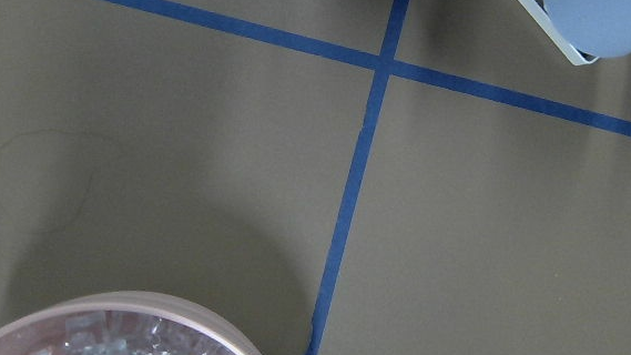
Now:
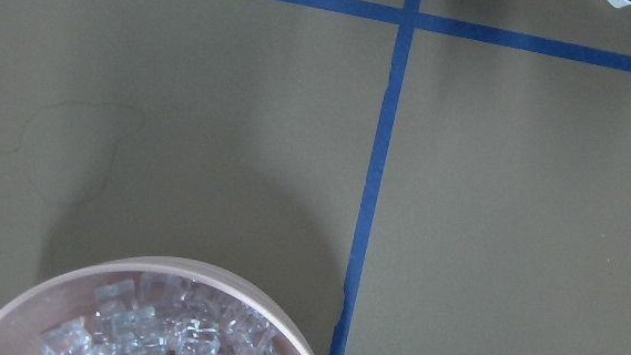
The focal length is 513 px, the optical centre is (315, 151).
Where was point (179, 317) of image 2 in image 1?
[150, 349]
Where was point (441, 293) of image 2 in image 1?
[405, 327]
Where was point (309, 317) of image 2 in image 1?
[277, 349]
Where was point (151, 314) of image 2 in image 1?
[122, 346]
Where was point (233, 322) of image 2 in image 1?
[204, 354]
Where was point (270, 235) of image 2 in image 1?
[242, 268]
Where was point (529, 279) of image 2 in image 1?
[487, 315]
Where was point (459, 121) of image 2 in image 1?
[428, 164]
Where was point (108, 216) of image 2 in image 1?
[80, 245]
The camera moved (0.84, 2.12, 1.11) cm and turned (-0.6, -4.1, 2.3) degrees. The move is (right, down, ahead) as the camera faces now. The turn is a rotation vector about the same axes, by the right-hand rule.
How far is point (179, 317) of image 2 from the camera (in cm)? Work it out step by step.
Match in image 1: (150, 349)
Lens distortion: small
Corrected for the turn = (150, 349) rotated by (0.6, 4.1, -2.3) degrees = (198, 345)
Disparity in y = 345 - 317 = 28 px
Pixels from centre = 345 - 151 = 194 px
Depth = (focal length * move down - pixels from centre * move ahead) / disparity = (513 * 2.12 - 194 * 1.11) / 28 = (1087.56 - 215.34) / 28 = 872.22 / 28 = 31.2 cm
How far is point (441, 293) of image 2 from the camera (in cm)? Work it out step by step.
Match in image 1: (405, 327)
Lens distortion: small
Corrected for the turn = (405, 327) rotated by (0.6, 4.1, -2.3) degrees = (450, 319)
Disparity in y = 319 - 293 = 26 px
Pixels from centre = 319 - 151 = 168 px
Depth = (focal length * move down - pixels from centre * move ahead) / disparity = (513 * 2.12 - 168 * 1.11) / 26 = (1087.56 - 186.48) / 26 = 901.08 / 26 = 34.7 cm
